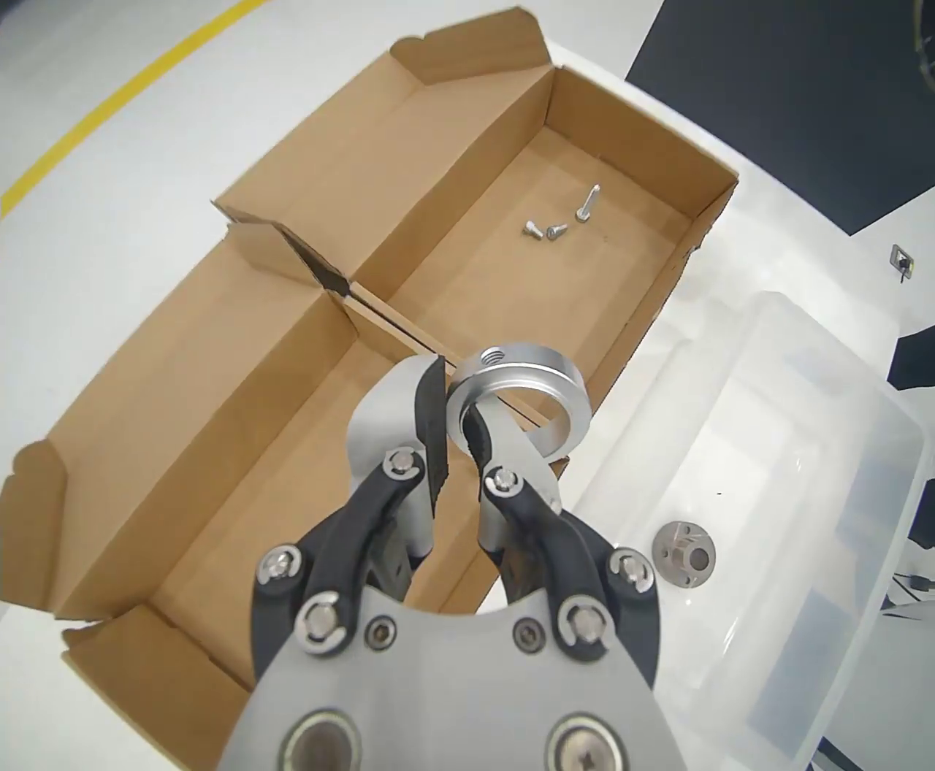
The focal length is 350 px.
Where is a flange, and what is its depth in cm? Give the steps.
Pixel: (685, 553)
Opposite edges: (683, 521), (683, 588)
Apparent size = 588 − 521 = 67 px
Real size ≈ 5.4 cm
Depth = focal length × real size / apparent size = 350 × 5.4 / 67 = 28.2 cm
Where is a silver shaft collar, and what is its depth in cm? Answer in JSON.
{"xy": [519, 380], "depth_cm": 12.2}
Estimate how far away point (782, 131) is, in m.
0.78
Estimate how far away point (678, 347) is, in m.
0.34
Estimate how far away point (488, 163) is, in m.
0.34
